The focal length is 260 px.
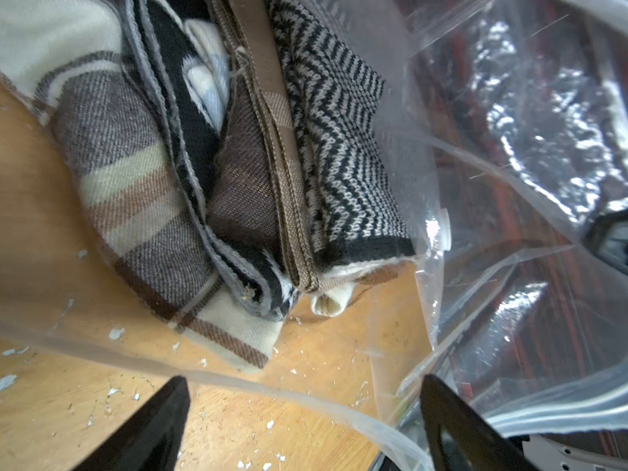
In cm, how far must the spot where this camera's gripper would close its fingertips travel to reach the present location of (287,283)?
8.2

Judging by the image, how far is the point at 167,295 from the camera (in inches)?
6.11

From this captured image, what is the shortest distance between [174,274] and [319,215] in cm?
9.8

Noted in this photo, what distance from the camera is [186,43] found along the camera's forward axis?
168mm

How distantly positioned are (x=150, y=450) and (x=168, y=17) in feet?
0.701

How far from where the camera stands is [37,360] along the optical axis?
13.1cm

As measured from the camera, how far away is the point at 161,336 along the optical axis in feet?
0.595

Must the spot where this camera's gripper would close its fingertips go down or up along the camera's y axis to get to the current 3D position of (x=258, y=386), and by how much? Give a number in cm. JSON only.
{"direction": "down", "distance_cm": 7.8}

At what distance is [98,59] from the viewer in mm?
139

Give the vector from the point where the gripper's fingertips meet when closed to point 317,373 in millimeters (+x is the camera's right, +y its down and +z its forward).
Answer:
(10, 97, 208)

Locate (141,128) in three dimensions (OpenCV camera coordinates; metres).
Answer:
(-0.104, -0.060, 0.152)

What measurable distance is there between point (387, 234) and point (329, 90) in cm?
9.9

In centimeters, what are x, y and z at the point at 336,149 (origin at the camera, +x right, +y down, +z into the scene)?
(1.4, -5.2, 17.2)

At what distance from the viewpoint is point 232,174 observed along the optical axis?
0.165 meters

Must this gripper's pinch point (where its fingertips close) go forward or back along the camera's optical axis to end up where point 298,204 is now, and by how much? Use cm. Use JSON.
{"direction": "forward", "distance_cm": 7.6}

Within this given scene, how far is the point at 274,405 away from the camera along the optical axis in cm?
24.7

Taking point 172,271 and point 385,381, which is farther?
point 385,381

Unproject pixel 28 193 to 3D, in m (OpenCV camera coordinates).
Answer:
(-0.166, -0.023, 0.142)

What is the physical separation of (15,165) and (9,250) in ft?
0.153

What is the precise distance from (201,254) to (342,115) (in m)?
0.131

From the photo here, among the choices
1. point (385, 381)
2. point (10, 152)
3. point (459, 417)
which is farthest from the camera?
point (385, 381)

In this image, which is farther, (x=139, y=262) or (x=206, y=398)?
(x=206, y=398)

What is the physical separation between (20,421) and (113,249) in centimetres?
9.0

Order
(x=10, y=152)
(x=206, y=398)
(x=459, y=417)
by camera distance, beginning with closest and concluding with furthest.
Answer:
(x=459, y=417) → (x=10, y=152) → (x=206, y=398)

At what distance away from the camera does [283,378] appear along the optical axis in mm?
261

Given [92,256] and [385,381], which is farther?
[385,381]

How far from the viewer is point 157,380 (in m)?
0.174
